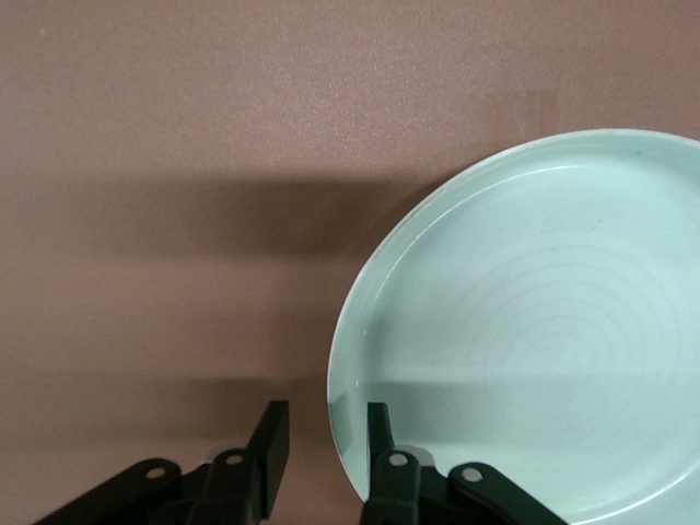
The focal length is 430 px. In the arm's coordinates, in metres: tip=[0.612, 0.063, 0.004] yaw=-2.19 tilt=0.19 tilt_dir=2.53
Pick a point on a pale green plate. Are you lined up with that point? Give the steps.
Pale green plate: pixel (521, 319)
Going straight down, the gripper lands at: (326, 427)
Offset right in the image ≈ 0.077 m
Offset up in the image ≈ 0.039 m
Image right, in the arm's axes = (cos(yaw), sin(yaw)) = (cos(-2.19), sin(-2.19)) = (-0.580, -0.814)
Image up, in the arm's axes = (-sin(yaw), cos(yaw)) = (0.814, -0.580)
Move = offset right * image right + offset up * image up = 0.077 * (-0.580, -0.814) + 0.039 * (0.814, -0.580) = (-0.013, -0.085) m
Target = tip + move = (0.612, 0.063) + (-0.013, -0.085) = (0.599, -0.022) m
Length of the move = sqrt((-0.013)^2 + (-0.085)^2) = 0.086 m
Lined up (within 0.02 m)? 0.086 >= 0.02, so no
